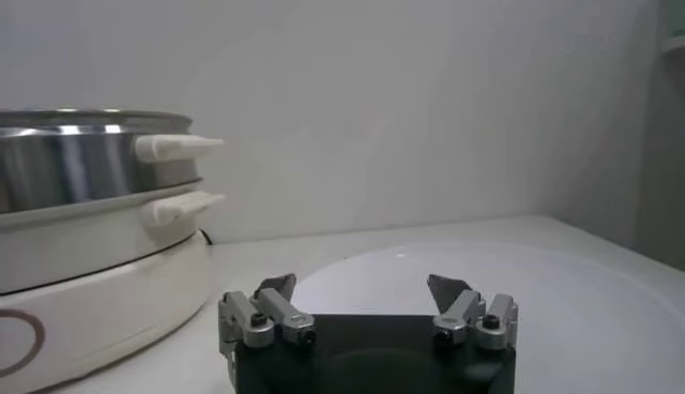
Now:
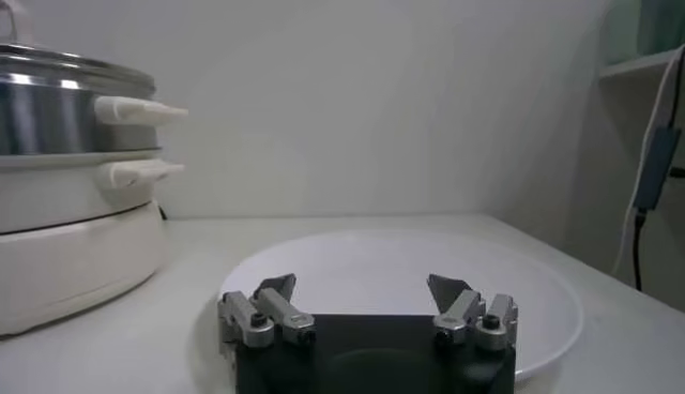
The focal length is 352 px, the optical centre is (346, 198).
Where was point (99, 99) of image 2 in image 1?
[138, 139]
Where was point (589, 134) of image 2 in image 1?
[654, 120]
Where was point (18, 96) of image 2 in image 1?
[68, 147]
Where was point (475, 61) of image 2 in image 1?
[515, 55]
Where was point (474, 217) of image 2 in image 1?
[528, 222]
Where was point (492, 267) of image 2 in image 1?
[560, 281]
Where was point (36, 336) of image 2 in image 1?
[97, 378]
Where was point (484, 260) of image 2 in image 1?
[549, 274]
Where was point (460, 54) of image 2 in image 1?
[498, 49]
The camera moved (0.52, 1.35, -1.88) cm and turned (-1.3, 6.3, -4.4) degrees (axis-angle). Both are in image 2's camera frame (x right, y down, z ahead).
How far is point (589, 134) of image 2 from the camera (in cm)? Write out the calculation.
Match in image 1: (654, 120)
Lens distortion: small
Corrected for the turn = (654, 120) rotated by (1.3, -6.3, 4.4) degrees = (597, 139)
Parallax in x = 597 − 589 = 8 px, too small to triangulate
Depth ≈ 70.8 cm
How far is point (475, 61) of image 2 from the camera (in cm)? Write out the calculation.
Match in image 1: (515, 55)
Lens distortion: small
Corrected for the turn = (515, 55) rotated by (1.3, -6.3, 4.4) degrees = (481, 64)
Parallax in x = 481 − 475 = 6 px, too small to triangulate
Depth ≈ 66.8 cm
